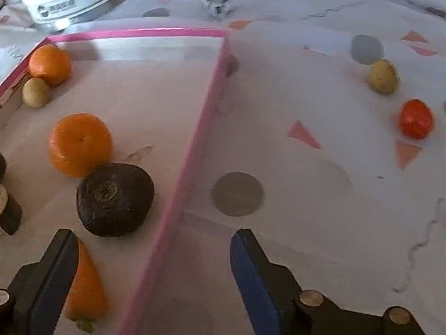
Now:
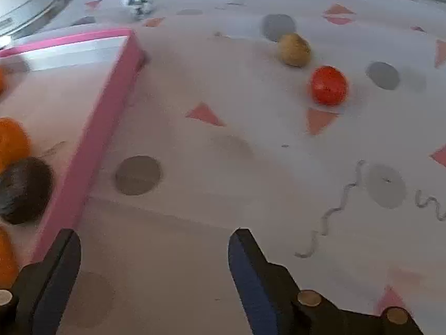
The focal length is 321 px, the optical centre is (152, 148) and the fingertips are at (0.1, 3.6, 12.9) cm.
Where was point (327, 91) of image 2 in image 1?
[415, 125]
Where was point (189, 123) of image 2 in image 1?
[286, 142]
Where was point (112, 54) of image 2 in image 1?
[206, 55]
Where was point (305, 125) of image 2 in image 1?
[394, 157]
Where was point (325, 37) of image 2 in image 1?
[409, 66]
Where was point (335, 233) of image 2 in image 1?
[419, 268]
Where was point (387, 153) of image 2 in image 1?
out of view
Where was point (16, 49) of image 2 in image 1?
[86, 35]
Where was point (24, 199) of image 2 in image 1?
[124, 212]
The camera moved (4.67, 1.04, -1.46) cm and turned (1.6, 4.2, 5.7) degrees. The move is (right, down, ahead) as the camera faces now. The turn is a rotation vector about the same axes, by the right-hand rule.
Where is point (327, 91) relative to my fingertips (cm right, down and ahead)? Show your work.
Match in image 1: (415, 125)
Lens distortion: too large to triangulate
Estimated depth ≈ 19.0 cm
Right of the camera ≈ 11.7 cm
Down from the camera ≈ -3.8 cm
Offset = (right, down, depth) - fingertips = (11.7, -3.8, 19.0) - (0.1, 3.6, 12.9) = (11.6, -7.4, 6.1) cm
Between the fingers? no
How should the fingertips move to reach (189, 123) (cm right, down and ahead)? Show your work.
Match in image 1: (286, 142)
Lens distortion: too large to triangulate
Estimated depth ≈ 21.2 cm
Right of the camera = (x - centre x) · depth / focal length = (189 - 152) · 21.2 / 321 = 2.4 cm
Down from the camera = (y - centre y) · depth / focal length = (123 - 148) · 21.2 / 321 = -1.7 cm
Offset = (right, down, depth) - fingertips = (2.4, -1.7, 21.2) - (0.1, 3.6, 12.9) = (2.3, -5.3, 8.3) cm
Between the fingers? no
